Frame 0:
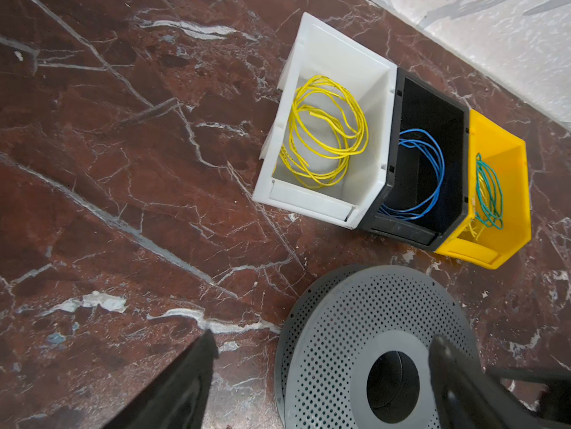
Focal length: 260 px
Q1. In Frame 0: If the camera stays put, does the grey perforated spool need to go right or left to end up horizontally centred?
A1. Left

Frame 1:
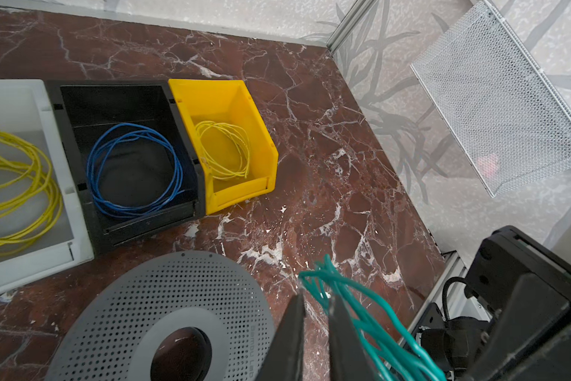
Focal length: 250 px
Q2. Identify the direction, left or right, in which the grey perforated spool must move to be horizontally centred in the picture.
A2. Right

